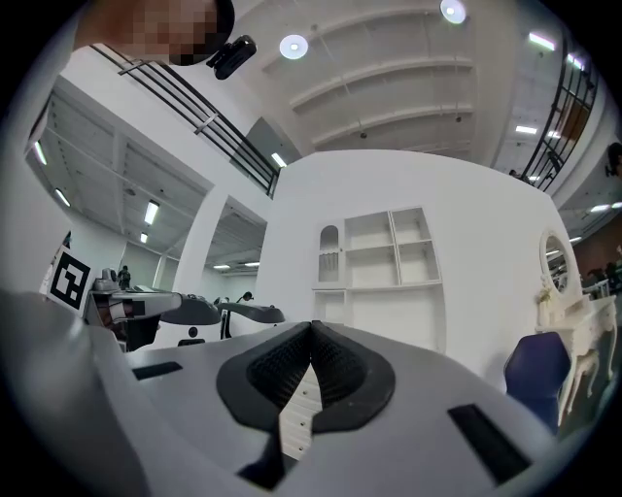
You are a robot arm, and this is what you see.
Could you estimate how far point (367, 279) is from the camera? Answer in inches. about 49.1 in
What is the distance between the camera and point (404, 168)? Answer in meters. about 1.439 m
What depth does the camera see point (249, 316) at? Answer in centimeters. about 99.8 cm
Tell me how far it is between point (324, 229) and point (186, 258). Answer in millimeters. about 1391 mm
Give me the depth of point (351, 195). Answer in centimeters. about 164.6 cm
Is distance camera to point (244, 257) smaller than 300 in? yes
